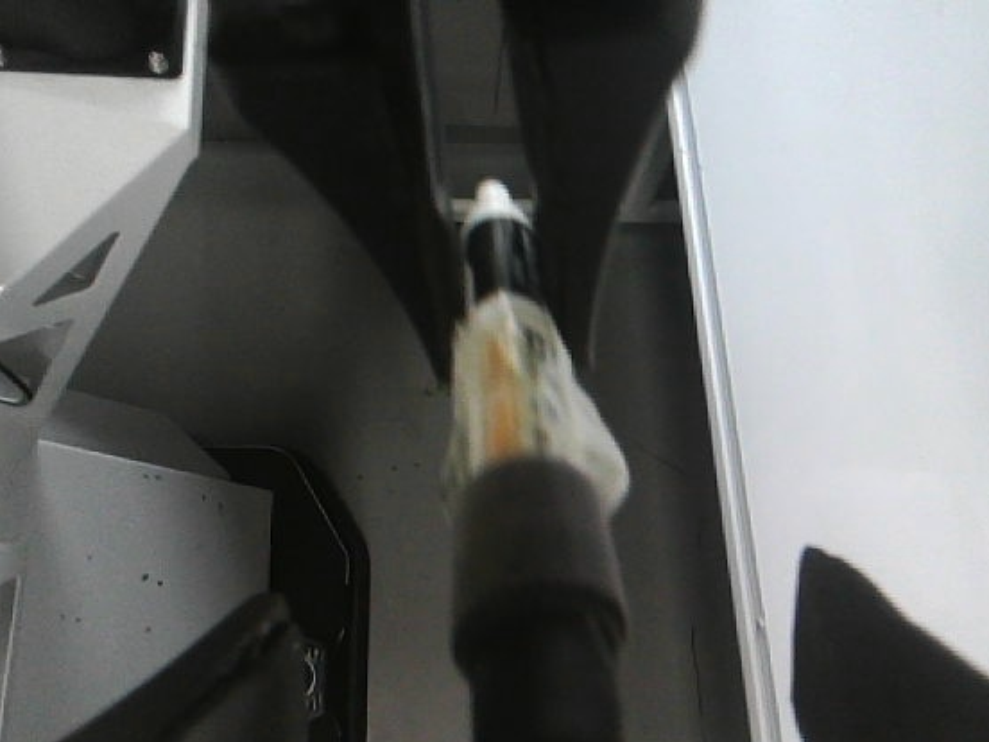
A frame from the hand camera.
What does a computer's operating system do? It manages the computer's hardware and lets other programs run on it.
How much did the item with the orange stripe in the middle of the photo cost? The photo can't tell us that
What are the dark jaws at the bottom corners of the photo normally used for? Gripping and holding objects
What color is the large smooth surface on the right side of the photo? White or very pale grey
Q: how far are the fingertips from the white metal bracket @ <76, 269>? Around 41.5 centimetres.
